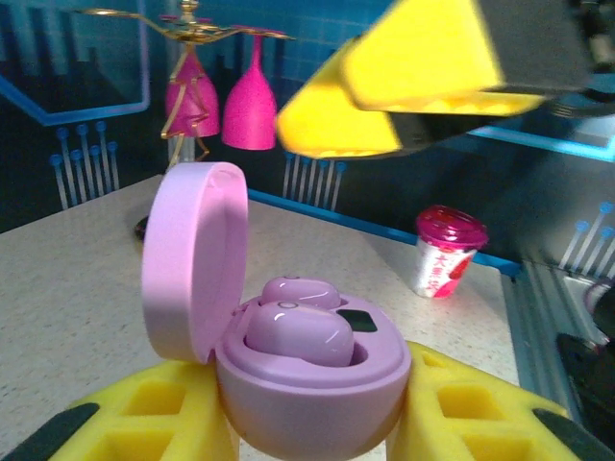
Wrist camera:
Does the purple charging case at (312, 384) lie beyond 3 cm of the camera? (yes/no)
Yes.

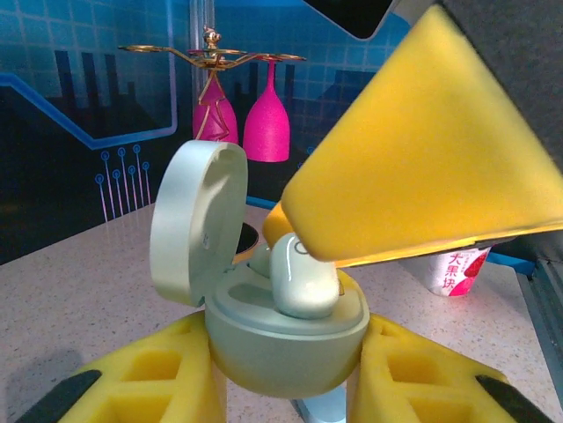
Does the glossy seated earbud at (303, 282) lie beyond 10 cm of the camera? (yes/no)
No.

